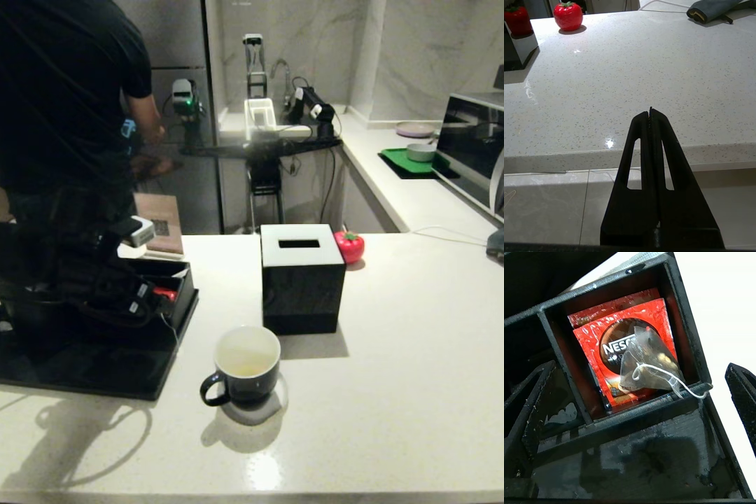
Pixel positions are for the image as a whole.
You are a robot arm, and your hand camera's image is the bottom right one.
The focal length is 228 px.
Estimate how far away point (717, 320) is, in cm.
20.7
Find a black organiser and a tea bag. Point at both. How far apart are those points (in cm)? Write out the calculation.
Black organiser: pixel (623, 416), depth ≈ 14.6 cm
Tea bag: pixel (649, 364), depth ≈ 15.4 cm
Gap across the image ≈ 3.9 cm
Depth gap = 15.4 − 14.6 = 0.8 cm
Distance = √(gap across the image² + depth gap²) = √(3.9² + 0.8²) = 4.0 cm
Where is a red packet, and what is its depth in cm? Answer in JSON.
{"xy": [612, 342], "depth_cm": 16.1}
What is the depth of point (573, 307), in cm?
14.2
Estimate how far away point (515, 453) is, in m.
0.080
